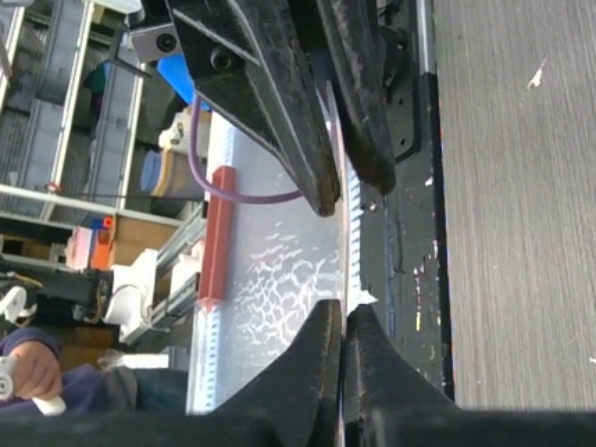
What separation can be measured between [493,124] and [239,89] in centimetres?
29.7

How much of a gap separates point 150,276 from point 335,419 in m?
1.096

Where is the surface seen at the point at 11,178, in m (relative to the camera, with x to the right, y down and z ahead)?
(-1.750, -0.275, 3.883)

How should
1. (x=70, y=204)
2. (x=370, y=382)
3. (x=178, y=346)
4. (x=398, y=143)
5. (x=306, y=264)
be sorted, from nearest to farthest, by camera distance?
(x=370, y=382), (x=398, y=143), (x=306, y=264), (x=178, y=346), (x=70, y=204)

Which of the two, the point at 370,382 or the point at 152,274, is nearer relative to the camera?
the point at 370,382

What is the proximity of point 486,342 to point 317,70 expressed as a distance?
29.8cm

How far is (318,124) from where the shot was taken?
125mm

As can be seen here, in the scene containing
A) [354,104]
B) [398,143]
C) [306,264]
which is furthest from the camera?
[306,264]

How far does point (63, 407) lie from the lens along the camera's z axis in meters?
1.038

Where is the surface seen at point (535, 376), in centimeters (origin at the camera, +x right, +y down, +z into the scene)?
(14.1, 9.1, 34.0)

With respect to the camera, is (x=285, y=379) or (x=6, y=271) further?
(x=6, y=271)

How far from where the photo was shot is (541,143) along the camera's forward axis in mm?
374

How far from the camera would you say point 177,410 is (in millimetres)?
1027

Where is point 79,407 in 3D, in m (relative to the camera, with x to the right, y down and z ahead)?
(-0.368, 0.314, 1.049)

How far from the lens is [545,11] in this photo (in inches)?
15.54

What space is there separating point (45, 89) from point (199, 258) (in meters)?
3.565

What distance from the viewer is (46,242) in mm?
4259

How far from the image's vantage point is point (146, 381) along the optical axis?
1112mm

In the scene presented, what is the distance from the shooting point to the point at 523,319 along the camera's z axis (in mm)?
358

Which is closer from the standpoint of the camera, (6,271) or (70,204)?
(6,271)

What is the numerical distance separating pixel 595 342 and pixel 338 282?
0.937 feet

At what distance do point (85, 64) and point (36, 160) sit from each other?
2.379 feet

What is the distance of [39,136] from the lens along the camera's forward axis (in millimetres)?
3981
